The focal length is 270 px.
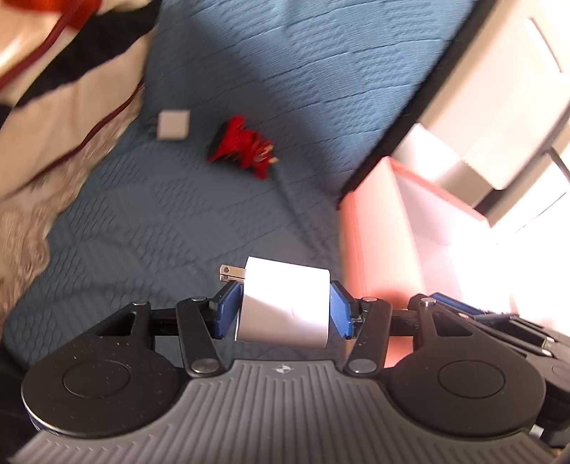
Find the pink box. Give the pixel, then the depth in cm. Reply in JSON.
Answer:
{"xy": [371, 228], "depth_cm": 34.2}

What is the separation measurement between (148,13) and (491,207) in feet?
2.304

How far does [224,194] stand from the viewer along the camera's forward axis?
1.105 feet

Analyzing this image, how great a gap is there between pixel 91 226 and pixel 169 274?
10.3cm

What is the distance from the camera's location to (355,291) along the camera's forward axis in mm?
329

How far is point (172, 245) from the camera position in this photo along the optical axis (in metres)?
0.265

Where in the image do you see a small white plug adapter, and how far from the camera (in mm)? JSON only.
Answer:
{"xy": [173, 125], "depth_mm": 329}

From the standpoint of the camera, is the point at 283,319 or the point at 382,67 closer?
the point at 283,319

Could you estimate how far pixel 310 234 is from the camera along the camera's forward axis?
1.174 feet

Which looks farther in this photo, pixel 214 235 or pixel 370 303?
pixel 214 235

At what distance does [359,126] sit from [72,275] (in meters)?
0.389

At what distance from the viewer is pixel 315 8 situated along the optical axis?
233mm

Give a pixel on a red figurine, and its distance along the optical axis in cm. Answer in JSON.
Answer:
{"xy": [246, 148], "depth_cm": 34.2}

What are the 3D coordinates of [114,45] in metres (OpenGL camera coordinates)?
(-0.191, 0.201, -0.203)

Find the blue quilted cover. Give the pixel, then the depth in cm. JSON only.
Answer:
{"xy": [150, 232], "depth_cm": 26.1}

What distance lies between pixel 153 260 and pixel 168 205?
0.241 feet

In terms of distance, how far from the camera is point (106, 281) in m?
0.209

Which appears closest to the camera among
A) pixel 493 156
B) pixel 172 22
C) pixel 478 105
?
pixel 172 22

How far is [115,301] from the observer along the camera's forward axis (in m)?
0.204

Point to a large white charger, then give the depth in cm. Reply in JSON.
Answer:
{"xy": [285, 307], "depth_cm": 13.3}

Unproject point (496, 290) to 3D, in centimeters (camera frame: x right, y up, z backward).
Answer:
(39.7, -12.4, -36.5)

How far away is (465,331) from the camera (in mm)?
70
